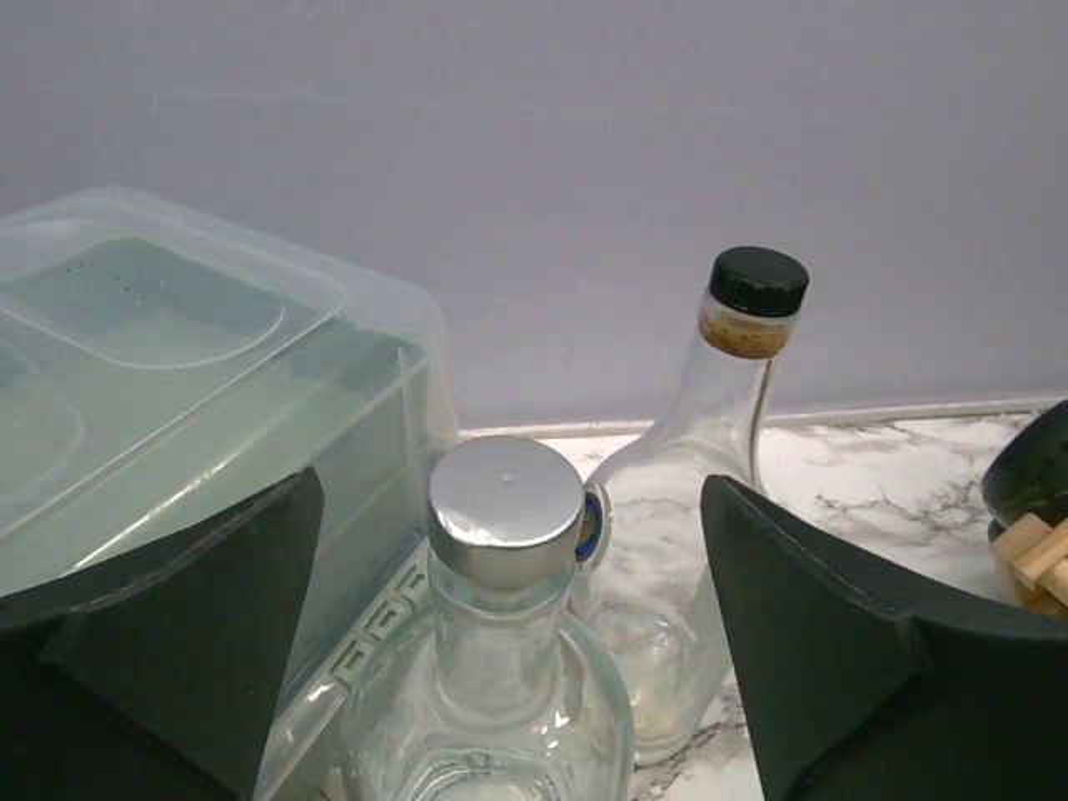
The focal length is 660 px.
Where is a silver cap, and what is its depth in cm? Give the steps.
Location: (506, 493)
Opposite edges: (506, 436), (506, 589)
Size in pixels = 589 − 436 = 153 px
True size ≈ 3.4 cm
Depth = focal length × true size ÷ size in pixels = 660 × 3.4 ÷ 153 = 14.7 cm
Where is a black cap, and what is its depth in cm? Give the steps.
Location: (758, 282)
Opposite edges: (713, 266), (803, 296)
Size in pixels = √((803 − 713)² + (296 − 266)²) = 95 px
True size ≈ 2.8 cm
Depth = focal length × true size ÷ size in pixels = 660 × 2.8 ÷ 95 = 19.5 cm
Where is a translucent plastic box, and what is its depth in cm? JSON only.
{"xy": [191, 357], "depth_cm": 20.9}
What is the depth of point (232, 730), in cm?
10.6
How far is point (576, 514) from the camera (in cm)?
13.2
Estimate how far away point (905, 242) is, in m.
0.481
